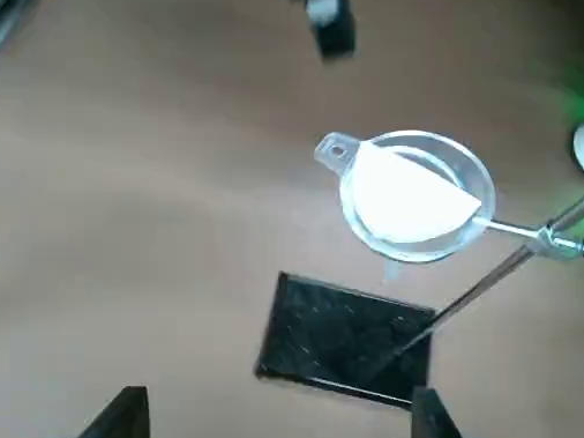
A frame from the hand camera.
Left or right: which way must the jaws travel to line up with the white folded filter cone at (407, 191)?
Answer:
Right.
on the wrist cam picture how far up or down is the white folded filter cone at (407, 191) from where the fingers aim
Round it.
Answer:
Up 7 centimetres.
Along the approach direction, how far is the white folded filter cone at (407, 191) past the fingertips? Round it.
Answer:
Approximately 12 centimetres.
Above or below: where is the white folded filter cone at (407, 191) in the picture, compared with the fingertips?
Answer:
Above.
